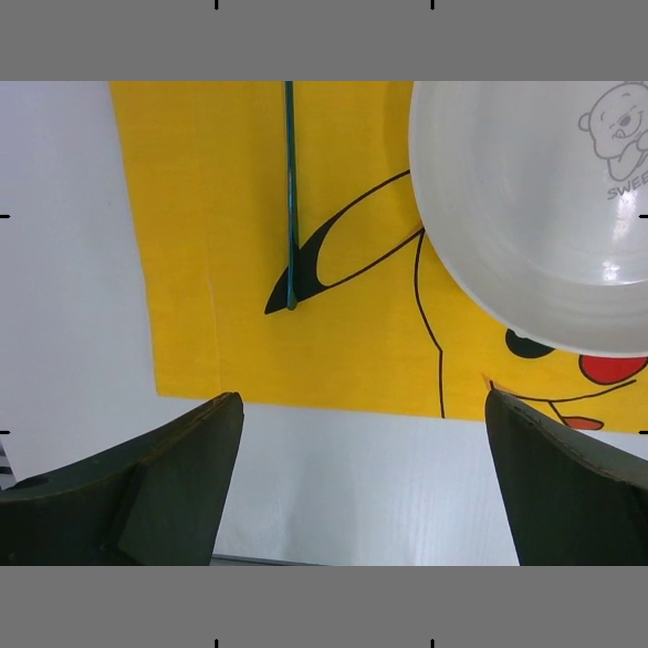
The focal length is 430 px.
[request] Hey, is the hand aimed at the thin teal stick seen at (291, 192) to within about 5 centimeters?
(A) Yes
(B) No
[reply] A
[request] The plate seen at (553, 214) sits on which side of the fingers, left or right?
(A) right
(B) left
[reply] A
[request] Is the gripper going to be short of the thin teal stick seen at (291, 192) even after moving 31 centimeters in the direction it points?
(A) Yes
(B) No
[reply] B
